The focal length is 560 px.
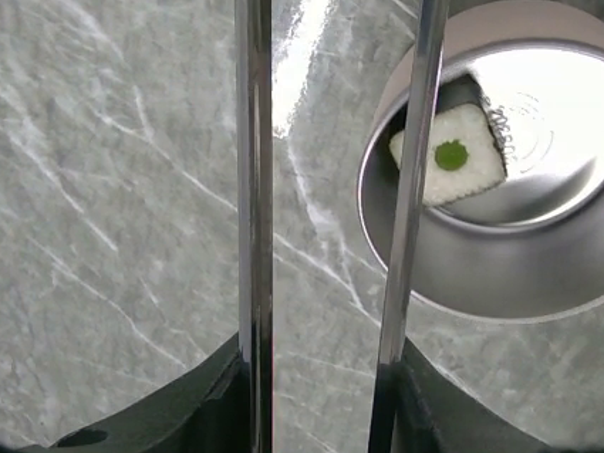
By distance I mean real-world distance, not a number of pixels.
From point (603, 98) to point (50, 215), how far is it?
11.76 inches

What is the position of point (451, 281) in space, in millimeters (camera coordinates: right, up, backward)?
(66, -24, -239)

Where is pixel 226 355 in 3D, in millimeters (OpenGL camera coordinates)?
(-16, -27, -116)

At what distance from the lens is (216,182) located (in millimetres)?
299

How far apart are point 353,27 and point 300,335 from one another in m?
0.192

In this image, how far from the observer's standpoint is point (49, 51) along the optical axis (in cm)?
27.7

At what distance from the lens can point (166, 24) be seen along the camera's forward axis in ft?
0.841

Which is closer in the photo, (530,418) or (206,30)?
(206,30)

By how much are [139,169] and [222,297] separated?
9.3cm

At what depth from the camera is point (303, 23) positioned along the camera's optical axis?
9.53 inches

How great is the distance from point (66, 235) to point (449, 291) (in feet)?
0.767

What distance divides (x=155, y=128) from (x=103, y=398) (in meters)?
0.254

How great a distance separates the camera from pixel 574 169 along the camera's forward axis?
246 millimetres

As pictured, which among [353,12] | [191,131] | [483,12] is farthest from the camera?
[191,131]

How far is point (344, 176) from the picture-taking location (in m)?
0.280

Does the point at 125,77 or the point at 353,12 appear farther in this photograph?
the point at 125,77

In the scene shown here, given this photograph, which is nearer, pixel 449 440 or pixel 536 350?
pixel 449 440

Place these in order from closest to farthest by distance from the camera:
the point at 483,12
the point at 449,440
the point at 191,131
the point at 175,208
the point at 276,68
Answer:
the point at 449,440, the point at 483,12, the point at 276,68, the point at 191,131, the point at 175,208

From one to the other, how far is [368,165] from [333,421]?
25.6 centimetres

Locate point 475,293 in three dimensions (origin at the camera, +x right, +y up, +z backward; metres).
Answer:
(0.076, -0.029, -0.237)

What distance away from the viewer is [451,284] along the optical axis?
23.8cm

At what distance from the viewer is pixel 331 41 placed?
24.3 cm

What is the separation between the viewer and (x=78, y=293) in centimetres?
37.4
